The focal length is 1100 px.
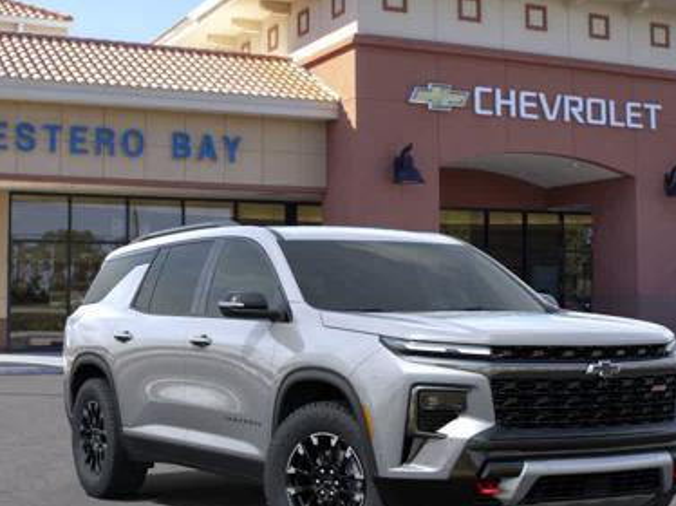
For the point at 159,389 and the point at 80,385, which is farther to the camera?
the point at 80,385

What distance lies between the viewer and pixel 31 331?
1114 inches

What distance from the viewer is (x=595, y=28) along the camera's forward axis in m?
29.2

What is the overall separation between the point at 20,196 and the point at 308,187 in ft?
24.5

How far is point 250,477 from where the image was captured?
659 centimetres

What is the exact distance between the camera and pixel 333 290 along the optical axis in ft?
22.1

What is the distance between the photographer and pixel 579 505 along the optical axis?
564cm

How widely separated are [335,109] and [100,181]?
19.0 ft

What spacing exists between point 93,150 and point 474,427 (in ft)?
68.3

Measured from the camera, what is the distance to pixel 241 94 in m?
25.7

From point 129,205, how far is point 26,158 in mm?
4667

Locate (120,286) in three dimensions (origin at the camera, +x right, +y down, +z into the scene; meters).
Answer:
(-1.71, 0.26, 8.68)

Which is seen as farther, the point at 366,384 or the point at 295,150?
the point at 295,150

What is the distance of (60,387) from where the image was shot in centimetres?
1811

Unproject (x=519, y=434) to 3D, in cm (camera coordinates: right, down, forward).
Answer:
(93, 92, 553)

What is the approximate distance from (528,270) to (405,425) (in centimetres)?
2871

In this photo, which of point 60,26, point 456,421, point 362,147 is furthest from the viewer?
point 60,26

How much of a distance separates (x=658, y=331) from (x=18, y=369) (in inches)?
667

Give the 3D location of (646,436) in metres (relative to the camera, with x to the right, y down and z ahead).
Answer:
(1.67, 0.99, 5.87)

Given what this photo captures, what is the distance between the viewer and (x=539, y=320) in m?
6.23

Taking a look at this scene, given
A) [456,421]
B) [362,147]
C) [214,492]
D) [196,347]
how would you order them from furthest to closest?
[362,147]
[214,492]
[196,347]
[456,421]

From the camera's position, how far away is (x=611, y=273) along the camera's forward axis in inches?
1182

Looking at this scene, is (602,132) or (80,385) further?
(602,132)
